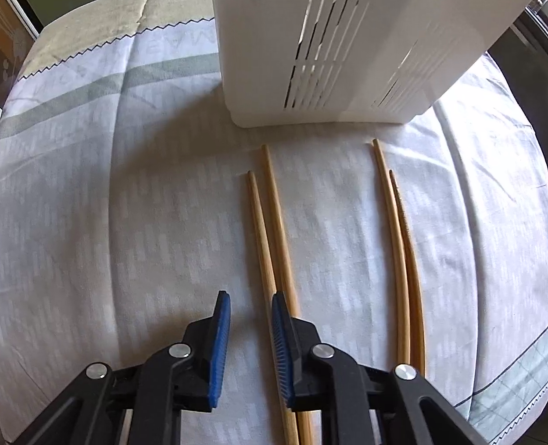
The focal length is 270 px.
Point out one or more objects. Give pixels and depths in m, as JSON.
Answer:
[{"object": "white slotted utensil holder", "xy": [261, 35], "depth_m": 0.086}]

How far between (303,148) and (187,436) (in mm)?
186

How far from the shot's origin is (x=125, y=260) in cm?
13.2

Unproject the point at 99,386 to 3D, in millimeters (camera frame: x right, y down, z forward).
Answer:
(-47, 46, 53)

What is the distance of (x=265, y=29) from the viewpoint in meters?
0.083

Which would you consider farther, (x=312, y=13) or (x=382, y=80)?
(x=382, y=80)

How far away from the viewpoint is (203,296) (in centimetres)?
13.4

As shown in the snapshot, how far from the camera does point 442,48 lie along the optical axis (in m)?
0.089

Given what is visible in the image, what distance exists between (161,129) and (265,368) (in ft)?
0.503

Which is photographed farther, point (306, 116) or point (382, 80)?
point (306, 116)

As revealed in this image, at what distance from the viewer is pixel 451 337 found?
0.144 metres

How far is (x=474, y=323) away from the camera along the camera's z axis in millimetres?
148

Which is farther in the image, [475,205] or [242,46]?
[475,205]

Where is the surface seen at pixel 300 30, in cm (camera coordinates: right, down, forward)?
(1.2, -7.4, 8.5)

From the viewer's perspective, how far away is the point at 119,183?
14.1 cm

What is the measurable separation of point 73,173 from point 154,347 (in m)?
0.122

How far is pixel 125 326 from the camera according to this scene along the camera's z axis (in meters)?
0.124

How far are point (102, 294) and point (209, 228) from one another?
7.3 centimetres
